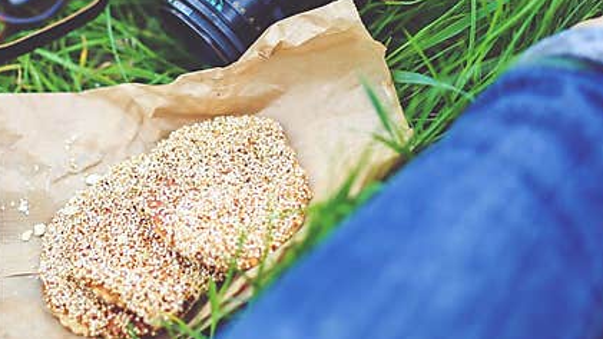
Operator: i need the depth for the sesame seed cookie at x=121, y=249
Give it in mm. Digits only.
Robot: 529
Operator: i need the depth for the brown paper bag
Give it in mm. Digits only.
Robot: 568
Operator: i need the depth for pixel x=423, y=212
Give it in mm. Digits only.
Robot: 407
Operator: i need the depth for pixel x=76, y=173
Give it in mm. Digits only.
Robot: 561
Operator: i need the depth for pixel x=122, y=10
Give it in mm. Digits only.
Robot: 629
